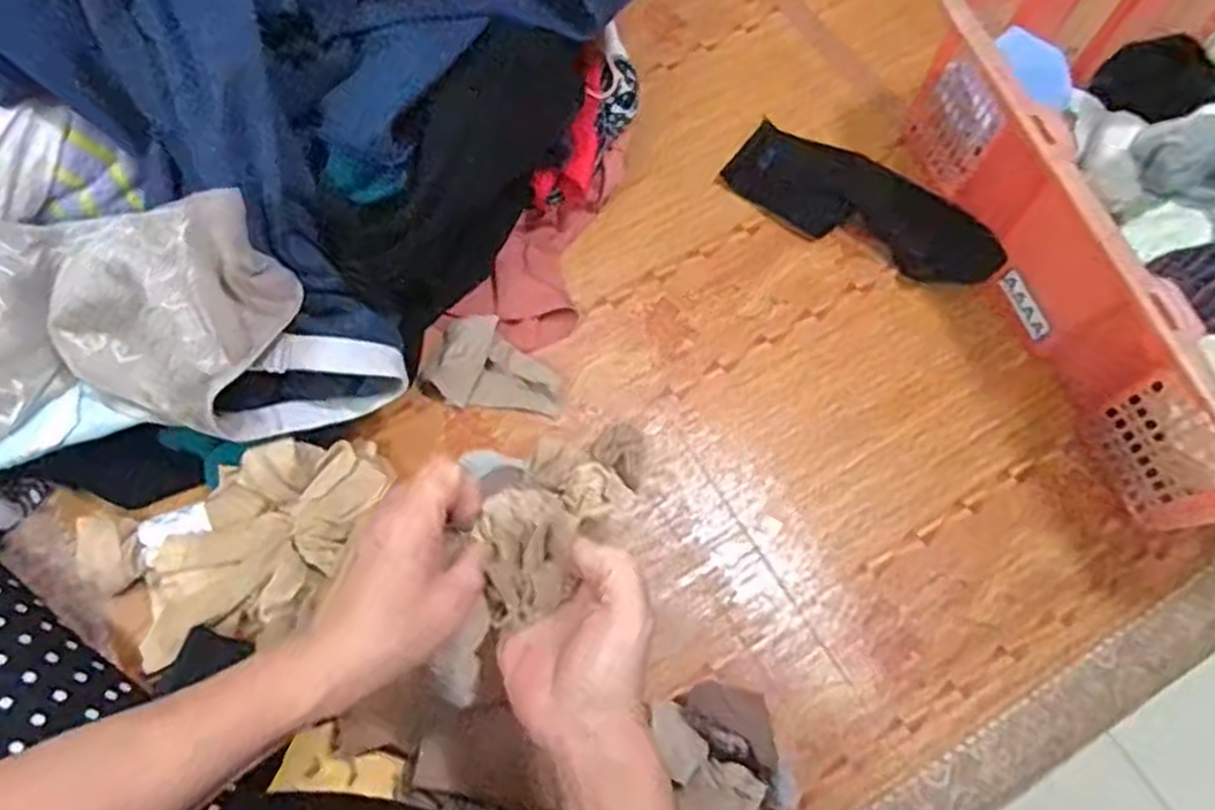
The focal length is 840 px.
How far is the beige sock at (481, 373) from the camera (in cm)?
71.0
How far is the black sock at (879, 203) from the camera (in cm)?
76.3
